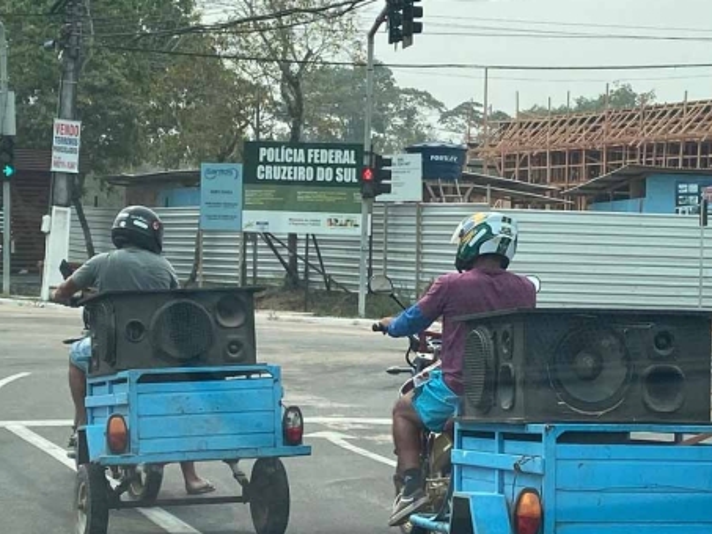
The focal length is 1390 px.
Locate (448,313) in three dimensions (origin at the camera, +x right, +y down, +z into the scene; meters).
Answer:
(0.47, 0.23, 6.98)

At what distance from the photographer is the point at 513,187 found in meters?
43.8

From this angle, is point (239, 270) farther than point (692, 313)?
Yes

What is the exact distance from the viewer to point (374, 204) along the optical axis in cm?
3430

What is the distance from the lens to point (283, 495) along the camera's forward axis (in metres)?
7.77

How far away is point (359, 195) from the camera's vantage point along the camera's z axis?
105 feet

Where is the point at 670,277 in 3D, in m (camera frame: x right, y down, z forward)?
(7.08, 0.23, 31.41)

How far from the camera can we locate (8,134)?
104 feet

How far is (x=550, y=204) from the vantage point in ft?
151

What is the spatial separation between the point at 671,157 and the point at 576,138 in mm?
4506

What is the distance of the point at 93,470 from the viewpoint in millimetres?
7458

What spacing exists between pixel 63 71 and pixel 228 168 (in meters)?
4.39

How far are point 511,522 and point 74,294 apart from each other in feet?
13.8

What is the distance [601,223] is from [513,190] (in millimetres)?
12600

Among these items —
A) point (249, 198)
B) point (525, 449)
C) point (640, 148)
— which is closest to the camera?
point (525, 449)

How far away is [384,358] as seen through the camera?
63.1 ft

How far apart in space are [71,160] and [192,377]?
78.4ft

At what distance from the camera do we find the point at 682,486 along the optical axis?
18.3 feet

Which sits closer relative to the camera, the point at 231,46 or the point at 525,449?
the point at 525,449

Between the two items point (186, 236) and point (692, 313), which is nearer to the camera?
point (692, 313)

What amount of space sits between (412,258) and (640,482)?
1077 inches

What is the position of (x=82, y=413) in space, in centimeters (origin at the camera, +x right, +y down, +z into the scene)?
(-180, 97, 910)

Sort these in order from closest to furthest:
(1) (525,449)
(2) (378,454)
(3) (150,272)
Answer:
(1) (525,449) → (3) (150,272) → (2) (378,454)
